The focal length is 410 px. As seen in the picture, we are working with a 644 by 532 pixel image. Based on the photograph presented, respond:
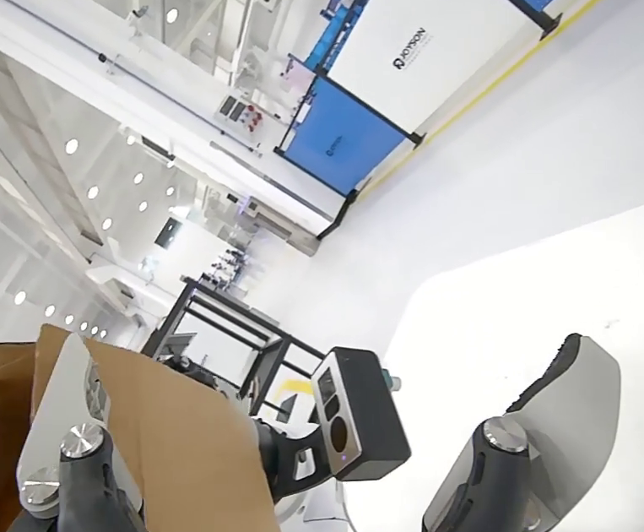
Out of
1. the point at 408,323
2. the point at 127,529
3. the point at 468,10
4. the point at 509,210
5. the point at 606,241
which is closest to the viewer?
the point at 127,529

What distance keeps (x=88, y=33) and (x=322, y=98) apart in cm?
207.3

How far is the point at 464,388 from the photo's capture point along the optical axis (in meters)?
0.493

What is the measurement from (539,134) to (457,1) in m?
1.287

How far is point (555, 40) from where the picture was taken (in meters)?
2.540

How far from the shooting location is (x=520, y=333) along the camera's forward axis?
0.467 m

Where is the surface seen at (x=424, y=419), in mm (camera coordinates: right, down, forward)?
(129, 202, 525)

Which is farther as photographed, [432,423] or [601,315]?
[432,423]

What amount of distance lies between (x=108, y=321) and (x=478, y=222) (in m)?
5.866

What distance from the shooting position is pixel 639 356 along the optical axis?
325mm

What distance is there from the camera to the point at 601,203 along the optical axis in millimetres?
1494

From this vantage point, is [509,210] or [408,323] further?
[509,210]

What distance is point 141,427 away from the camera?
0.160 m

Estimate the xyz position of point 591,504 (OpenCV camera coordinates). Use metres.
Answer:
(0.202, 0.178, 0.289)

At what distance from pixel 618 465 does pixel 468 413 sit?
18.2 cm

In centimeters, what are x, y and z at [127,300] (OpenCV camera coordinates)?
(-313.2, 52.7, 617.0)

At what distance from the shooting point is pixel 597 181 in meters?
1.584

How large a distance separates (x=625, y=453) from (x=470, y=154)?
9.153 ft

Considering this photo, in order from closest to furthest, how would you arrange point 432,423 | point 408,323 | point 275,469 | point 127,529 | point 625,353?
1. point 127,529
2. point 275,469
3. point 625,353
4. point 432,423
5. point 408,323

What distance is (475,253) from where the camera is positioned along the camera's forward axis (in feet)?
6.848

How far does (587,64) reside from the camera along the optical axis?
2.052 meters

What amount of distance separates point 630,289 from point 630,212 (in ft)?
0.315
